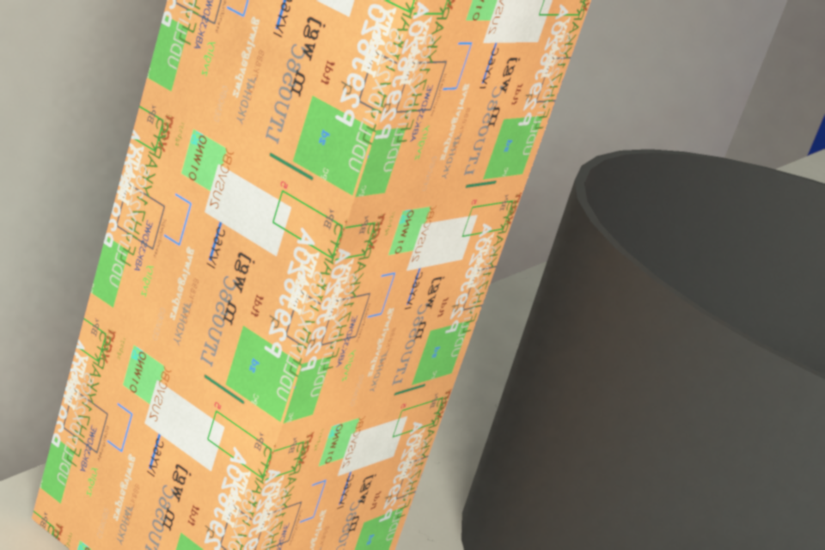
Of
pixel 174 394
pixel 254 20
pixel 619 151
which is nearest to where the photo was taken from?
pixel 254 20

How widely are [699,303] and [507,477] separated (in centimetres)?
13.7

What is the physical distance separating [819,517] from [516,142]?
118mm

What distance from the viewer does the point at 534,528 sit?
18.19 inches

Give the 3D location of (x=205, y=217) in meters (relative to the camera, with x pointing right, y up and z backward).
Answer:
(-0.049, 0.014, -0.396)

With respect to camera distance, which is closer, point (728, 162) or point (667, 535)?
point (667, 535)

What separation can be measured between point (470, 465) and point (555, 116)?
0.400 m

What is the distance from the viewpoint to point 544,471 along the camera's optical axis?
460 mm

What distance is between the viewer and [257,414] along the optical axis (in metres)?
0.394

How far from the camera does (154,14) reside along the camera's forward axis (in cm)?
56.2

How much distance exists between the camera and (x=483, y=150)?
1.326 feet

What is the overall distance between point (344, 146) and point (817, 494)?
144mm

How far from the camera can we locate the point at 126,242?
1.355ft

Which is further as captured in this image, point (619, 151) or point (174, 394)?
point (619, 151)

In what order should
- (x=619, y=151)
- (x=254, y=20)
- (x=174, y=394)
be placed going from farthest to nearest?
(x=619, y=151), (x=174, y=394), (x=254, y=20)

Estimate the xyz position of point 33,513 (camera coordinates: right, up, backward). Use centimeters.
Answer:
(-10.2, -6.4, -44.6)

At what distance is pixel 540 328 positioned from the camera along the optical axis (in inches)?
18.74

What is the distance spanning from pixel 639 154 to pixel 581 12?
13.2cm

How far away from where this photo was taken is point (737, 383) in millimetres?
408

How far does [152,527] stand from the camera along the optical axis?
0.420 metres

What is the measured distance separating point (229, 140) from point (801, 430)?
15.4 centimetres

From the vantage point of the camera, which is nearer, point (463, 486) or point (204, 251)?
point (204, 251)

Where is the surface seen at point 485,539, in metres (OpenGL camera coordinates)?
(0.021, -0.077, -0.487)
